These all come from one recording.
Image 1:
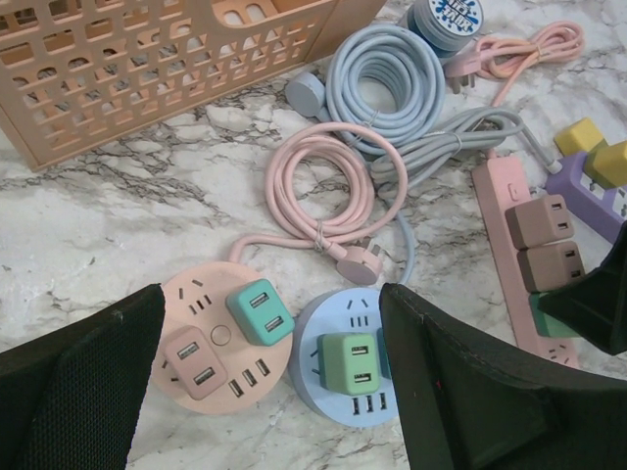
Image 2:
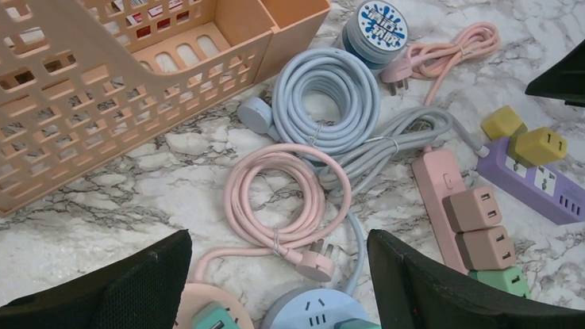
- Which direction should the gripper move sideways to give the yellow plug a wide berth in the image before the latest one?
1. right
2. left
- 2
